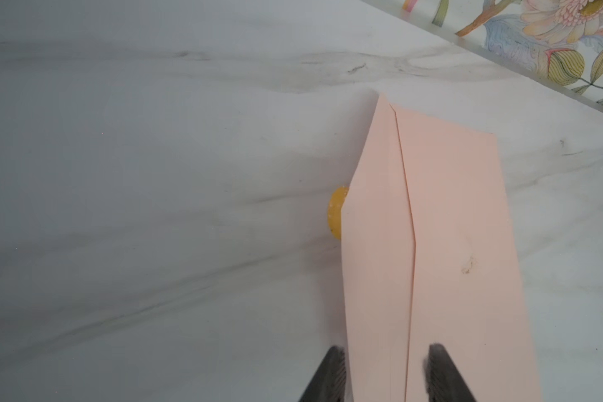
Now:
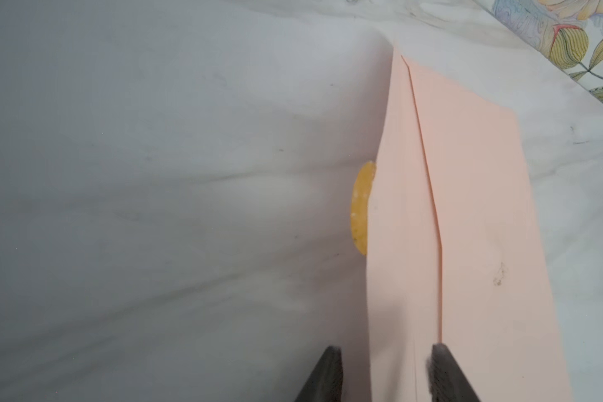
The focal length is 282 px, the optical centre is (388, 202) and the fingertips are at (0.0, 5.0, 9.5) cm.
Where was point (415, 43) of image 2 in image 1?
[404, 92]
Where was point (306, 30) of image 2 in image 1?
[315, 99]
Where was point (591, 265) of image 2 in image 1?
[577, 263]
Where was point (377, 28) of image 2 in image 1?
[371, 87]
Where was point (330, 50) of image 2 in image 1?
[333, 109]
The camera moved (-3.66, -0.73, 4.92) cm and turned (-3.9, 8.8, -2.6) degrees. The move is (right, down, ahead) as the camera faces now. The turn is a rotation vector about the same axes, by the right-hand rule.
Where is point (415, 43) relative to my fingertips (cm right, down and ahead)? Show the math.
Same point in image 1: (404, 92)
Lens distortion: small
With the camera's turn undone = (404, 92) rotated by (3.9, -8.8, 2.6) degrees = (366, 69)
Parallax in x = 366 - 415 = -49 px
Pixels from centre = 366 - 388 = -22 px
Depth = (focal length × move right - pixels from centre × move ahead) / parallax = (282 × (-3.66) - (-22) × 4.92) / (-49) = (-1032.12 - (-108.24)) / (-49) = -923.88 / (-49) = 18.9 cm
Right of the camera ≈ 1.8 cm
Down from the camera ≈ -10.1 cm
Offset = (right, down, depth) - fingertips = (1.8, -10.1, 18.9) - (0.0, 5.0, 9.5) = (1.8, -15.1, 9.4) cm
Between the fingers? no
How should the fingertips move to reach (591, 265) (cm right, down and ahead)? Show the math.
Same point in image 1: (577, 263)
Lens distortion: small
With the camera's turn undone = (577, 263) rotated by (3.9, -8.8, 2.6) degrees = (516, 246)
Parallax in x = 516 - 591 = -75 px
Pixels from centre = 516 - 388 = 128 px
Depth = (focal length × move right - pixels from centre × move ahead) / parallax = (282 × (-3.66) - 128 × 4.92) / (-75) = (-1032.12 - 629.76) / (-75) = -1661.88 / (-75) = 22.2 cm
Right of the camera ≈ 16.0 cm
Down from the camera ≈ 4.7 cm
Offset = (right, down, depth) - fingertips = (16.0, 4.7, 22.2) - (0.0, 5.0, 9.5) = (16.0, -0.3, 12.7) cm
Between the fingers? no
